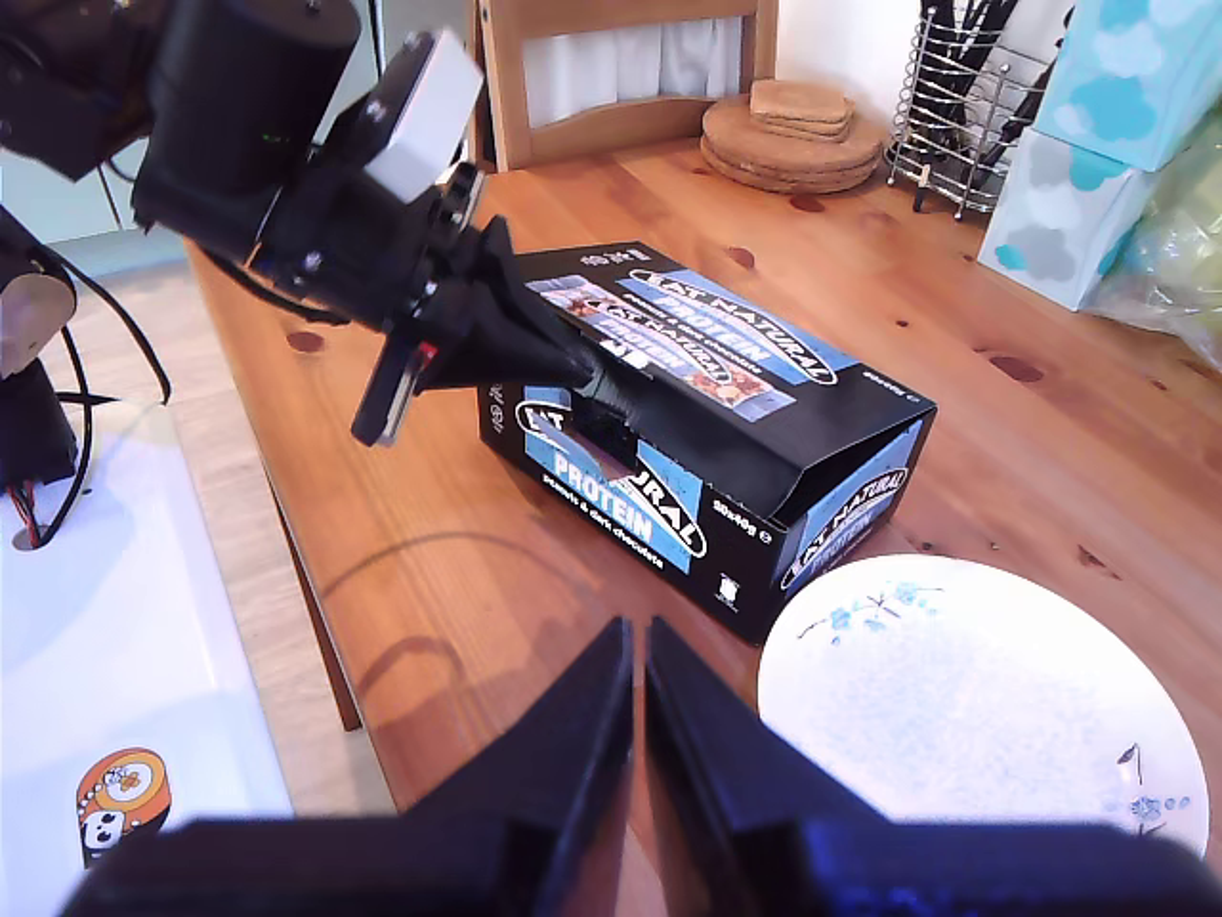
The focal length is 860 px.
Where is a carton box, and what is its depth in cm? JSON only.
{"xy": [745, 449], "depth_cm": 40.6}
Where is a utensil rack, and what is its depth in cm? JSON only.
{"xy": [951, 148], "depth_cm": 83.5}
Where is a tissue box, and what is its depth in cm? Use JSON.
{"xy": [1135, 85], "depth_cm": 61.5}
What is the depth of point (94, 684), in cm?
39.4
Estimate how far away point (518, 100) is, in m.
0.845
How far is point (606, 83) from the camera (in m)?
0.901
